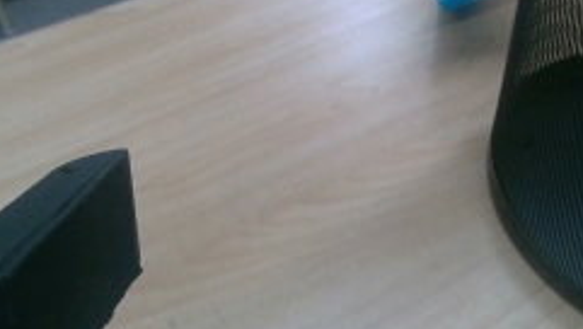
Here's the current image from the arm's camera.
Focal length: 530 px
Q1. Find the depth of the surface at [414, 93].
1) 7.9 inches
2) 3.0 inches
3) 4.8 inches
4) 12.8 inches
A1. 4

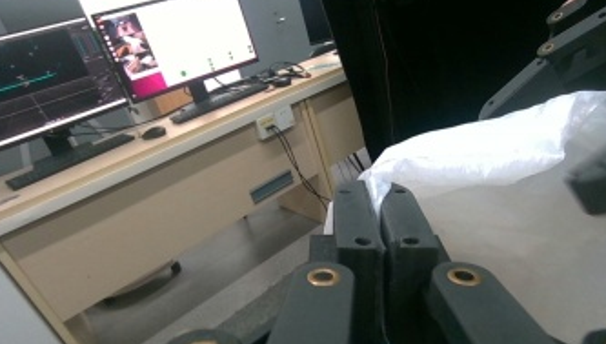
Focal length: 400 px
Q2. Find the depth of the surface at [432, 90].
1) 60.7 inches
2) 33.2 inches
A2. 1

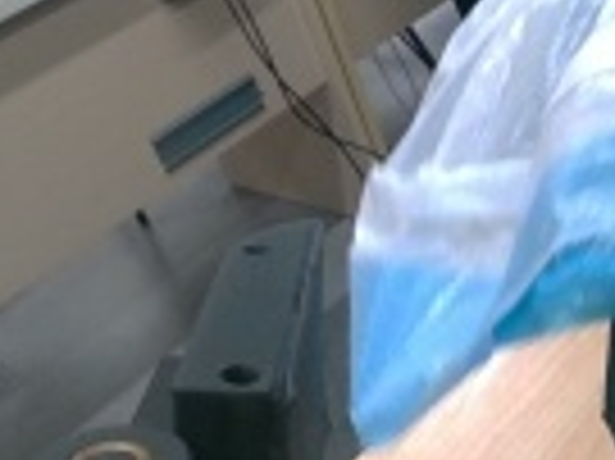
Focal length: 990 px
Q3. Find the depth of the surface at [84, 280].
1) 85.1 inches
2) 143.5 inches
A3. 1

